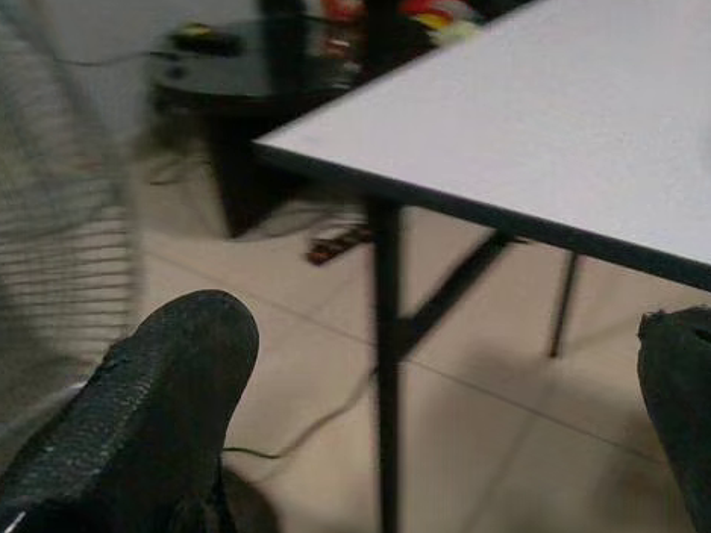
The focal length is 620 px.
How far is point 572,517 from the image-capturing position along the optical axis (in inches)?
33.32

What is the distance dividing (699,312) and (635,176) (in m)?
0.31

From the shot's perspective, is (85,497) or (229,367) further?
(229,367)

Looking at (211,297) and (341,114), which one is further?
(341,114)

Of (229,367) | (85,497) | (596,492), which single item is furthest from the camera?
(596,492)

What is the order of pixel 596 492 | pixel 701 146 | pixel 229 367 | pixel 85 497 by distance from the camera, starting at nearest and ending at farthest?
1. pixel 85 497
2. pixel 229 367
3. pixel 701 146
4. pixel 596 492

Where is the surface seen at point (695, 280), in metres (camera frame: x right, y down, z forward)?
(0.172, 0.007, 0.301)

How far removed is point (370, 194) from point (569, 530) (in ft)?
2.15

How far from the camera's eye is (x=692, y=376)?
0.08 m

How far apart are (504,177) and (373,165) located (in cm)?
8.8

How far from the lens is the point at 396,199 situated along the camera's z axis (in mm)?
403

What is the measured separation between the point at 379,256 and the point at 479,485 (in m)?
0.55

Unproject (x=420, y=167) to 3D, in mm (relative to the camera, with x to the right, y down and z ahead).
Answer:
(44, -66, 408)

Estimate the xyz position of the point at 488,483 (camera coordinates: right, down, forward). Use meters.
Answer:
(0.199, 0.324, 0.901)

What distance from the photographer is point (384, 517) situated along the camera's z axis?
2.388ft

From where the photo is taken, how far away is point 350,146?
444 mm

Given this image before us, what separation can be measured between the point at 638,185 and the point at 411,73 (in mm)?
255

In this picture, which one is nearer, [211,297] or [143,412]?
[143,412]

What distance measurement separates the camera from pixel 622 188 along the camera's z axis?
0.36 meters

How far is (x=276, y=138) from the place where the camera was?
457 mm

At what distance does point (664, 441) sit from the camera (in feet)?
0.28

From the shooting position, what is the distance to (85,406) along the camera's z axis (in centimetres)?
6.7

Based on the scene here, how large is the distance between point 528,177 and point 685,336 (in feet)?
1.03
